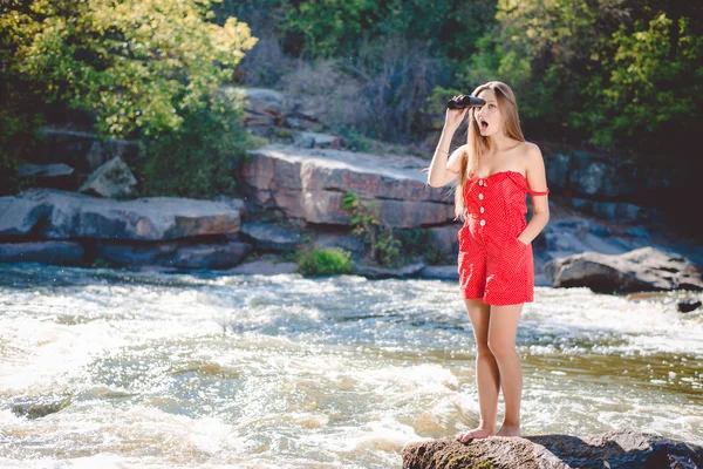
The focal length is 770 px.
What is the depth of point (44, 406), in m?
4.941
